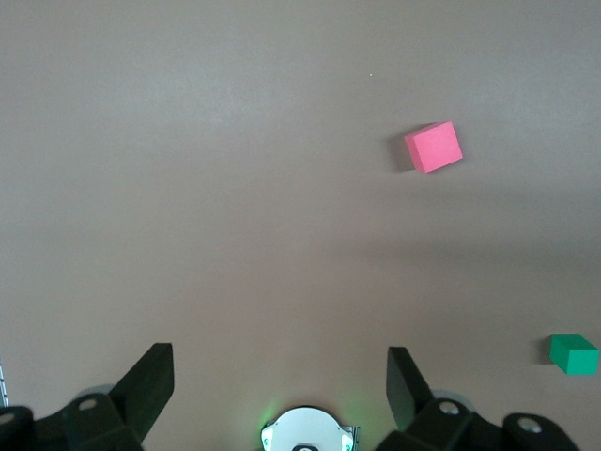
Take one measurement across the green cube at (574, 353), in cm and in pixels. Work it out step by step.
Physical span ~ 7.0 cm
Edges: (574, 334), (574, 374)
Span in the image = 374 - 334 = 40 px
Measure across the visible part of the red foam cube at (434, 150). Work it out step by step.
Physical span ~ 6.3 cm
Edges: (426, 127), (441, 167)
Span in the image = sqrt((441 - 426)**2 + (167 - 127)**2) = 43 px
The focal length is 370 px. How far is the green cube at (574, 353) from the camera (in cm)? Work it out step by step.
Depth = focal length * physical span / span in the image = 370 * 7.0 / 40 = 64.8 cm
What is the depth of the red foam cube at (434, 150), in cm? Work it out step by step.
Depth = focal length * physical span / span in the image = 370 * 6.3 / 43 = 54.2 cm
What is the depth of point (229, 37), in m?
0.574
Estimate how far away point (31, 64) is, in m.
0.601
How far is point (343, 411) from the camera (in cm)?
73.8
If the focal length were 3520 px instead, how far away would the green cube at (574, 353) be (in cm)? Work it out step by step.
Depth = focal length * physical span / span in the image = 3520 * 7.0 / 40 = 616.0 cm
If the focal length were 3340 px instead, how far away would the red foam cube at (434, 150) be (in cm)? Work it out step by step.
Depth = focal length * physical span / span in the image = 3340 * 6.3 / 43 = 489.3 cm
